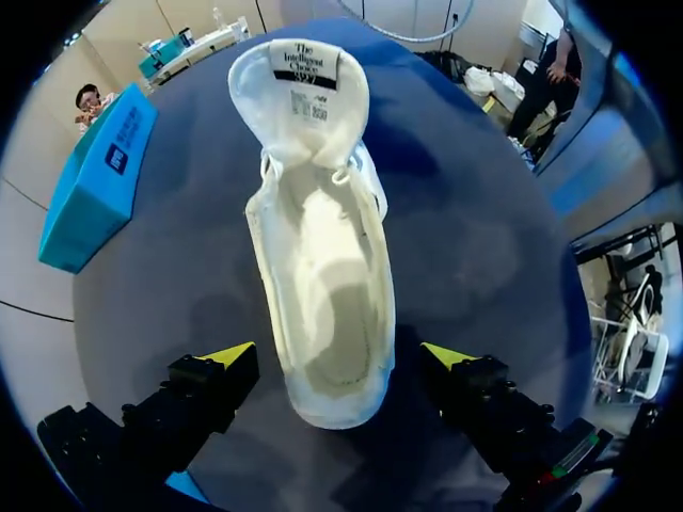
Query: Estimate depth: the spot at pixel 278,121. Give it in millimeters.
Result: 116 millimeters.
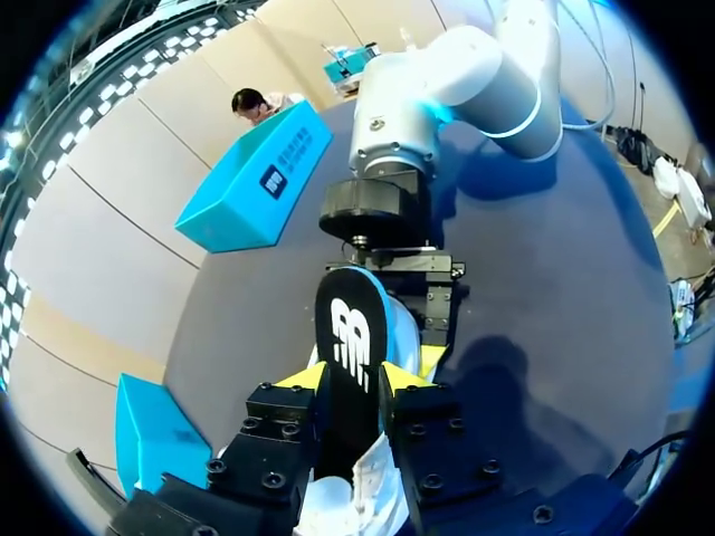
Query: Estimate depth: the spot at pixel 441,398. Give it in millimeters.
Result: 77 millimeters.
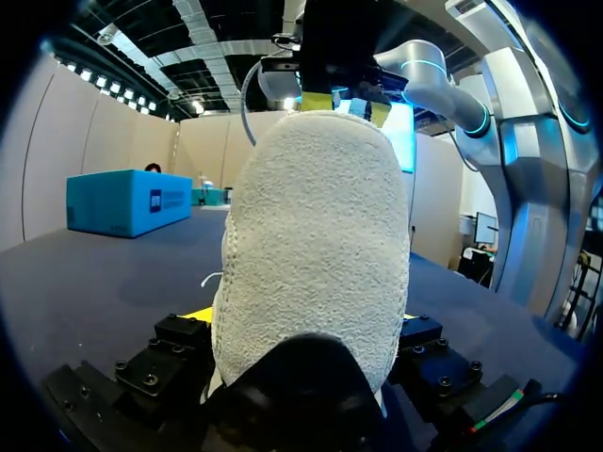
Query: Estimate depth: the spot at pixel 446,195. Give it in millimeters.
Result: 2083 millimeters.
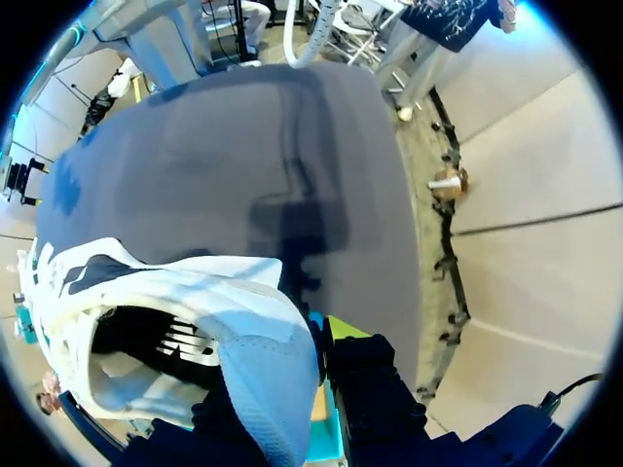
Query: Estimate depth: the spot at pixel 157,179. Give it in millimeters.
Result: 375 millimeters.
